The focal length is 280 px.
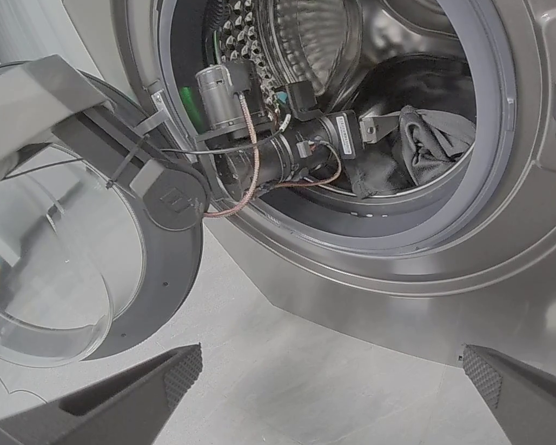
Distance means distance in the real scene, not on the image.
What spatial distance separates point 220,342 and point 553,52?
767mm

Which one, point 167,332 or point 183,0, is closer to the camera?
point 183,0

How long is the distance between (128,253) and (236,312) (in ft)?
1.439

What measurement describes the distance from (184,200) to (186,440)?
0.586m

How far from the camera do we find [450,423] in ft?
1.108

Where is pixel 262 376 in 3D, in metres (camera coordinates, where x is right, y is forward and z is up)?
(-0.042, 0.566, -0.328)

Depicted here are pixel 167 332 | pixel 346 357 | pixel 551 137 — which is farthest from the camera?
pixel 167 332

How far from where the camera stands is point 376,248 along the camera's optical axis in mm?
280

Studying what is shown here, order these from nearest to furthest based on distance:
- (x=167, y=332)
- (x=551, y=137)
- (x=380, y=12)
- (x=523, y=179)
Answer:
1. (x=551, y=137)
2. (x=523, y=179)
3. (x=380, y=12)
4. (x=167, y=332)

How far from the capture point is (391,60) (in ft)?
1.206

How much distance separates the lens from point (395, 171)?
0.307 m

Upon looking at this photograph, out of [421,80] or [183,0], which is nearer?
[183,0]

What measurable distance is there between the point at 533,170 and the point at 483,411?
423 mm

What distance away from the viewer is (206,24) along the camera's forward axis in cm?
24.5

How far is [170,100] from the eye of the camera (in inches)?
11.53

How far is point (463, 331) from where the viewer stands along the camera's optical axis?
294 millimetres

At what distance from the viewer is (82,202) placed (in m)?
0.297

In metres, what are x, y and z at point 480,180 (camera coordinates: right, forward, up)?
(0.131, 0.153, 0.027)

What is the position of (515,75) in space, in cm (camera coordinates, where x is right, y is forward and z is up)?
(11.8, 10.0, 7.5)

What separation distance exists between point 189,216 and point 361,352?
0.440 m

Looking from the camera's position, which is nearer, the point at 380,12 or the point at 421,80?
the point at 380,12

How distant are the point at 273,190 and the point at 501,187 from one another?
0.859 ft

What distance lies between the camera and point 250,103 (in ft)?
0.754
